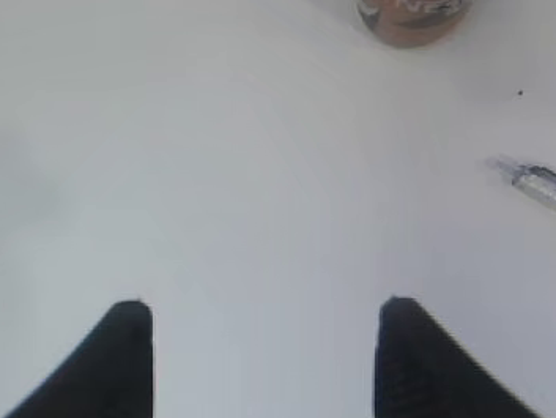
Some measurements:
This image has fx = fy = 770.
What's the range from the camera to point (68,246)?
15.5 inches.

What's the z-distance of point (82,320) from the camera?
15.3 inches.

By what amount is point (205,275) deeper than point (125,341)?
11.3 inches.

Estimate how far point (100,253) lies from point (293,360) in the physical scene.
4.3 inches.

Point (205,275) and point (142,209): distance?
1.8 inches.

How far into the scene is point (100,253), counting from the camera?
15.4 inches.

